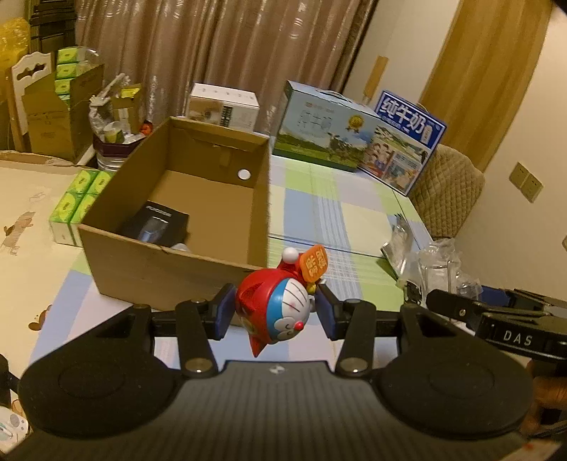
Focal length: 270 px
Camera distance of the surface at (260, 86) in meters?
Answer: ~1.48 m
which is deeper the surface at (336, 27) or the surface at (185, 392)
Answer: the surface at (336, 27)
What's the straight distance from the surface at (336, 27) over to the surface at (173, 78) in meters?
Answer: ~1.02 m
